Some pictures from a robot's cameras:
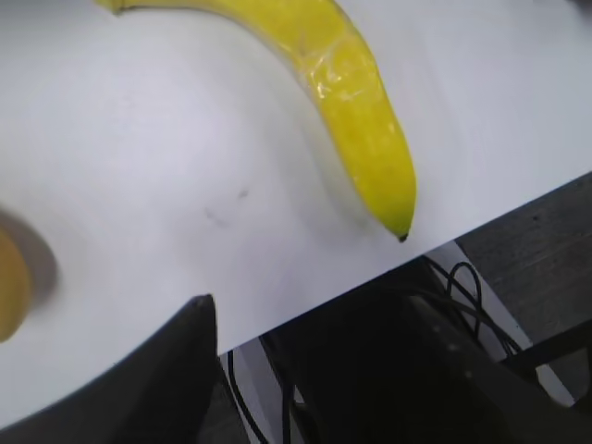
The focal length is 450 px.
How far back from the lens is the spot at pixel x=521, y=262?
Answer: 1132 millimeters
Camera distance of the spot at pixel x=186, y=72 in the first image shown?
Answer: 212 millimeters
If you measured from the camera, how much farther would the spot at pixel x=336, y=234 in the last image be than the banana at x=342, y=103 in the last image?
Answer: 39 millimeters
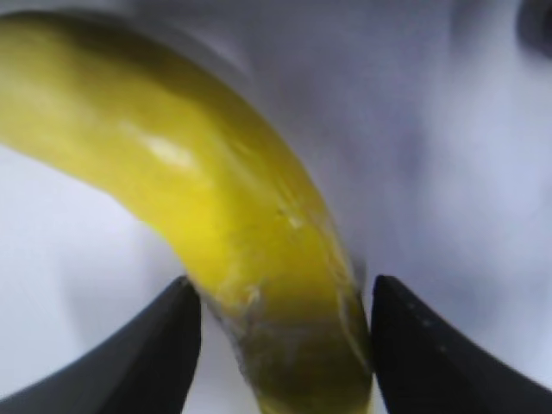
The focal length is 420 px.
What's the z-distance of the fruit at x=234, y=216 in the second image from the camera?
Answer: 85 millimeters
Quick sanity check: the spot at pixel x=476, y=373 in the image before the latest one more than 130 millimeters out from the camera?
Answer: no
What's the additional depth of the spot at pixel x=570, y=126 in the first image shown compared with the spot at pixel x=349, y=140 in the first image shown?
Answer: 36 millimeters
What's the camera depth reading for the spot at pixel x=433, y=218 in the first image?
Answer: 244 millimeters
